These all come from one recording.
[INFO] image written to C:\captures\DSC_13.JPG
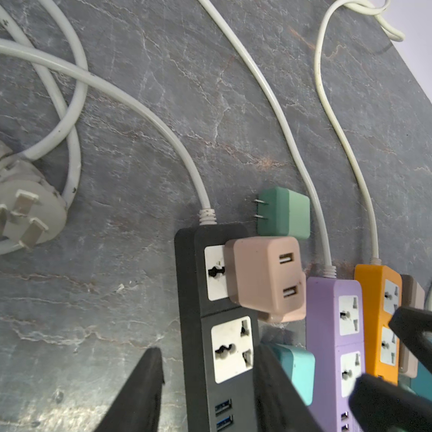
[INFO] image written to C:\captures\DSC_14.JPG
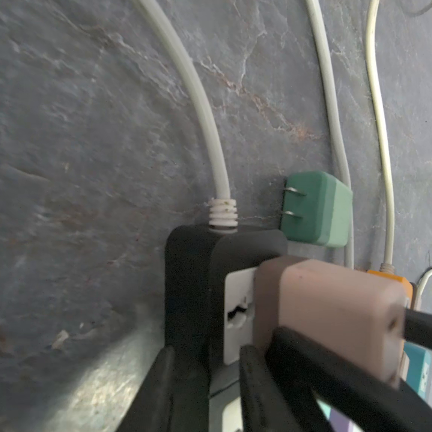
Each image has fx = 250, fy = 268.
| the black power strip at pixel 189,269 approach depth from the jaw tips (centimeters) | 1.9 |
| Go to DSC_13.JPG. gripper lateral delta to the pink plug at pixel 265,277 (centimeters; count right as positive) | 3.7 |
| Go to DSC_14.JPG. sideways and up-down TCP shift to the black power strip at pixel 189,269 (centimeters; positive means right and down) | (-0.4, -2.6) |
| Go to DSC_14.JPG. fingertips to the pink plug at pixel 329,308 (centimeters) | 4.9 |
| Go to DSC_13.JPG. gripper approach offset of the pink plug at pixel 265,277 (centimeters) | 5.3 |
